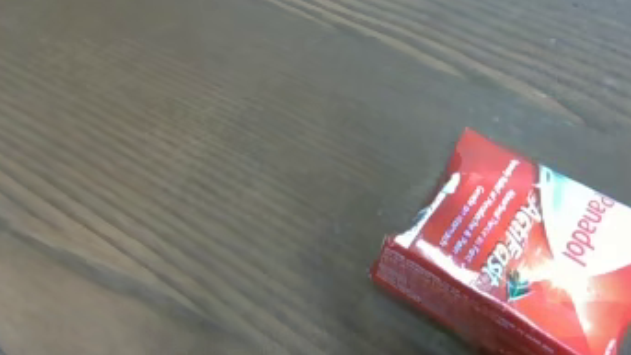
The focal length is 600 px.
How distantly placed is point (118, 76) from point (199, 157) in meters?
0.072

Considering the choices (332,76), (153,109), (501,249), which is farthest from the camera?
(332,76)

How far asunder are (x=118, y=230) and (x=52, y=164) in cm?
5.1

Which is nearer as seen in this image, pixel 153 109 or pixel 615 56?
pixel 153 109

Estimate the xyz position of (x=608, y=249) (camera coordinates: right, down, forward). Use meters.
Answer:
(0.100, 0.025, 0.213)

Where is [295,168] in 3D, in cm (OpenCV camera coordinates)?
(-1.0, -0.4, 27.2)

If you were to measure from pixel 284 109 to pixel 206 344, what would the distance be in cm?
12.6

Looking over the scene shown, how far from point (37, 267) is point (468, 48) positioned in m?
0.243

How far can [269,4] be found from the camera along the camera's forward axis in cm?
34.8

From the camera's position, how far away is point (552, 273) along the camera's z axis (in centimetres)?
20.7

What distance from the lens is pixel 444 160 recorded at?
28.1 centimetres

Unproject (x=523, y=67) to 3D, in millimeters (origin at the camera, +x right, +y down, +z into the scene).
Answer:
(109, -58, 326)

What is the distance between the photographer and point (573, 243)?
0.213 meters

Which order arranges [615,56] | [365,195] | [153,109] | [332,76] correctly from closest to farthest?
1. [365,195]
2. [153,109]
3. [332,76]
4. [615,56]

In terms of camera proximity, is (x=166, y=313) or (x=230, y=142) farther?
(x=230, y=142)

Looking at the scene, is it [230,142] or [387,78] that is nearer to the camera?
[230,142]

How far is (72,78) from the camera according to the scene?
0.300 m

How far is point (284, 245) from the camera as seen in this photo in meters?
0.245

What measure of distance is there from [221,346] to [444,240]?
0.089 metres

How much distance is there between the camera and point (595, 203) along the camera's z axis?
0.222 meters

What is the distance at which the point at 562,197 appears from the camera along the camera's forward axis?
223 mm

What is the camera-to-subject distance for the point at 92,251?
0.237 m

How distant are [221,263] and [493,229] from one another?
0.104 meters
